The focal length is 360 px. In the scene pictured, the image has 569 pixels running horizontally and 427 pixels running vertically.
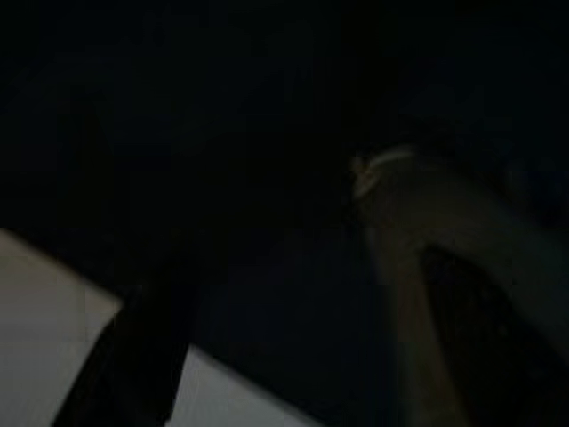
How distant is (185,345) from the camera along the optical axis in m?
0.089

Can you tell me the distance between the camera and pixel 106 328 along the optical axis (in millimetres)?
72

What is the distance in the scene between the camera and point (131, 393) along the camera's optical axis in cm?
6.9

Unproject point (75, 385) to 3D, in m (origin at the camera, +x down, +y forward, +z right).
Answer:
(0.030, 0.063, -0.037)

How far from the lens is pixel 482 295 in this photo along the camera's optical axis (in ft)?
0.252

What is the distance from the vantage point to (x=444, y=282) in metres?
0.092

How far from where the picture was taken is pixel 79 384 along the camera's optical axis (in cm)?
6.3

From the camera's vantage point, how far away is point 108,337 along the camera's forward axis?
2.72 inches

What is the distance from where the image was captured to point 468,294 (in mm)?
81

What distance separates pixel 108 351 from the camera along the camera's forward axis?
6.7 centimetres
